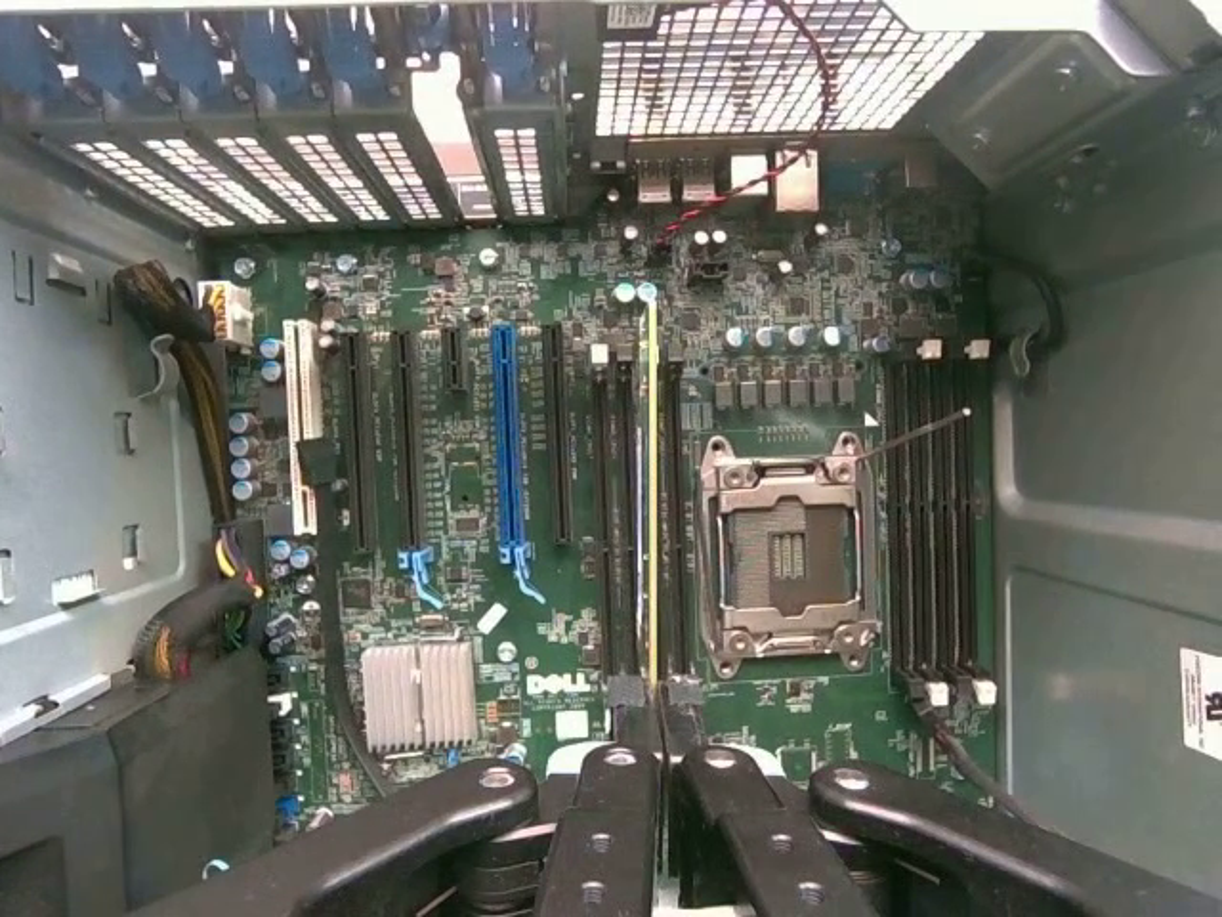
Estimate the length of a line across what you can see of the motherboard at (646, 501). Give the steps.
Physical span ≈ 31.0 cm
Edges: (264, 527), (988, 478)
Apparent span = √((988 − 264)² + (527 − 478)²) = 726 px
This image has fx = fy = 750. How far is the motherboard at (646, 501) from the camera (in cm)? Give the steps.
Distance from the camera = focal length × physical span ÷ apparent span = 750 × 31.0 ÷ 726 = 32.0 cm
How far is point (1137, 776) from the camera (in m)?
0.251
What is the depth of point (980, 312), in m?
0.325
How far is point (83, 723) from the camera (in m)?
0.204
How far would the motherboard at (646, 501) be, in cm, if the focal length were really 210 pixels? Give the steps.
Distance from the camera = focal length × physical span ÷ apparent span = 210 × 31.0 ÷ 726 = 9.0 cm
